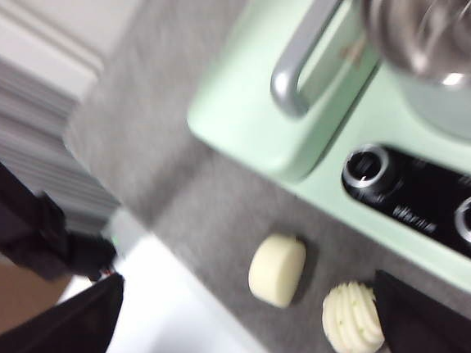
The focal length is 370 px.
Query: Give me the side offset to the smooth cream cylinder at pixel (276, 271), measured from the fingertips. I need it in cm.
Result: right: 2.5
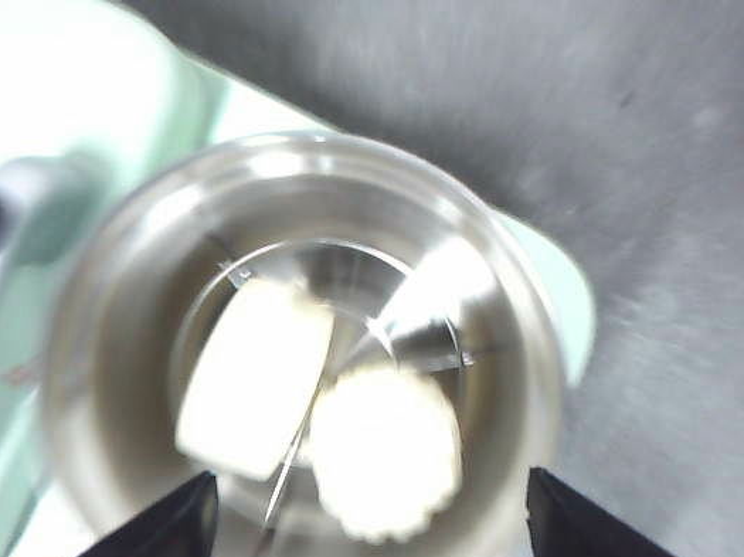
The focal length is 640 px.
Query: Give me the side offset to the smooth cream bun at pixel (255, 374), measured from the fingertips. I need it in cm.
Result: left: 3.7
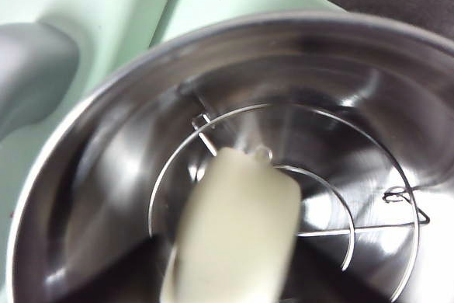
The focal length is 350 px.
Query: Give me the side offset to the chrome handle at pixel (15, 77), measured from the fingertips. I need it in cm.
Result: left: 6.5
